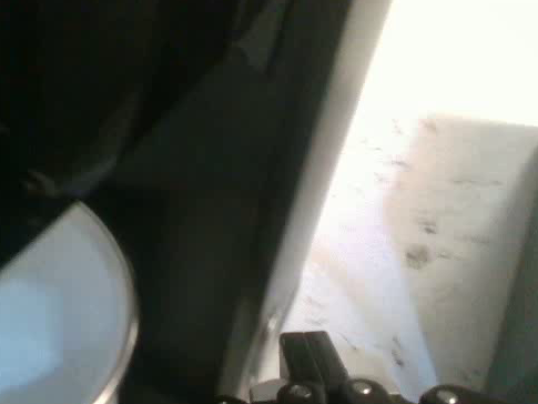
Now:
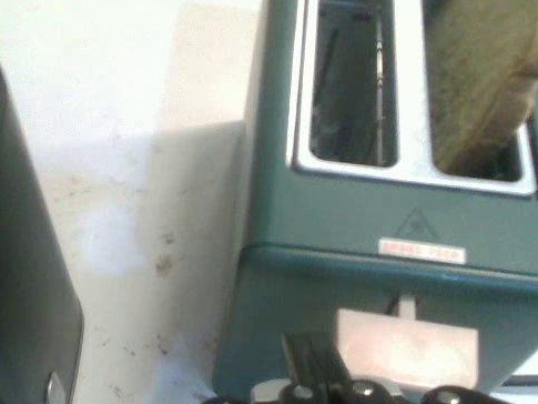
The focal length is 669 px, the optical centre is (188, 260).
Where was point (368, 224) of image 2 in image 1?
out of view
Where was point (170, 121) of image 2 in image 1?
[453, 100]
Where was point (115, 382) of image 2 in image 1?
hidden
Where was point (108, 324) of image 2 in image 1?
[327, 301]
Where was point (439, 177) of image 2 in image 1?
out of view
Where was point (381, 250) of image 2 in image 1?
out of view
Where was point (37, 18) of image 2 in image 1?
out of view
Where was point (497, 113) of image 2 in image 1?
out of view
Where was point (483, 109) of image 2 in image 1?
out of view
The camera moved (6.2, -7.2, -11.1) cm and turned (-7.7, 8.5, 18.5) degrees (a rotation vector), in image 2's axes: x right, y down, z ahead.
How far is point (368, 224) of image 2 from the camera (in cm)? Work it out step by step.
In image 1: out of view, so can't triangulate
Depth ≈ 24.8 cm
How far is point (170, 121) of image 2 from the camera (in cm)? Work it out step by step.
In image 1: (453, 100)
Lens distortion: small
Without the rotation = (453, 100) rotated by (7.7, -8.5, -18.5) degrees = (277, -51)
Shift in y = -51 - 121 = -172 px
Pixels from centre = -51 - 260 = -311 px
Depth = (focal length * move down - pixels from centre * move ahead) / shift = (669 * (-7.2) - (-311) * (-11.1)) / (-172) = (-4816.8 - 3452.1) / (-172) = -8268.9 / (-172) = 48.1 cm
